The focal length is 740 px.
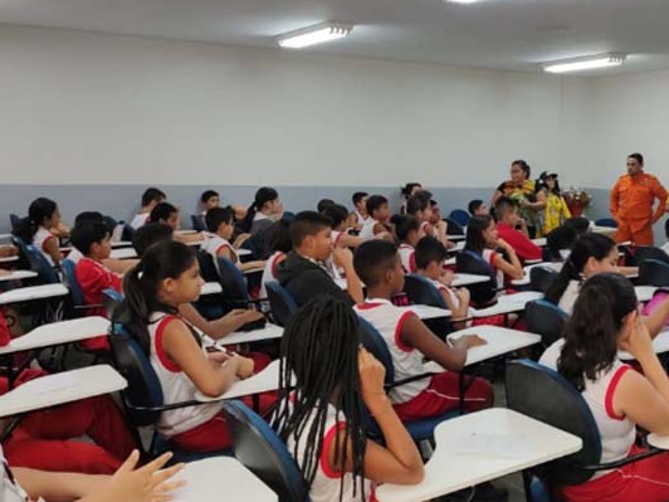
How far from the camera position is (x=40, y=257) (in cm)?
576

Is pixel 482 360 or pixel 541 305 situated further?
pixel 541 305

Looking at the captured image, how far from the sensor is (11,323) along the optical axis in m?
4.65

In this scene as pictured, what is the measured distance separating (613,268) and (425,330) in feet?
5.59

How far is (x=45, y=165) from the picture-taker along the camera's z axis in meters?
8.41

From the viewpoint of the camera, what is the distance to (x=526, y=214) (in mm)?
8741

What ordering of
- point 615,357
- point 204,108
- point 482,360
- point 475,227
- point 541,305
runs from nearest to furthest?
point 615,357, point 482,360, point 541,305, point 475,227, point 204,108

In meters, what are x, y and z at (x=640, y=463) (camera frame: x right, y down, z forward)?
(0.98, 0.68, 2.25)

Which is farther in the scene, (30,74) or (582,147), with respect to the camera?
(582,147)

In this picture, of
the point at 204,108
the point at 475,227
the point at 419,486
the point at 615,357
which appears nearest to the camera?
the point at 419,486

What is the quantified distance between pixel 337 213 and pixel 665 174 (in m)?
5.98

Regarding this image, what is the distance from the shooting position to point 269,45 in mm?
9123

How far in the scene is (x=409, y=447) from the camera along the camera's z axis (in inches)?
72.8

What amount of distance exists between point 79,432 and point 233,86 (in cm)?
671

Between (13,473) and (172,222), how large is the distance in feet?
16.7

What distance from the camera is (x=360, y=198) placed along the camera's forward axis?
346 inches

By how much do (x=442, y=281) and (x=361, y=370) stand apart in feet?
8.91

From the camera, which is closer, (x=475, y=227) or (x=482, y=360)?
(x=482, y=360)

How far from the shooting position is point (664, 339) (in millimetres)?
3304

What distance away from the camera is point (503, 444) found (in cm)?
207

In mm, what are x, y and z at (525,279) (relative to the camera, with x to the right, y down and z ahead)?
(1464, 221, 5543)

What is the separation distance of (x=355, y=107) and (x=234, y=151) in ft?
5.86

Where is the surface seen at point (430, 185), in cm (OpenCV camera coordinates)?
(139, -94, 1058)
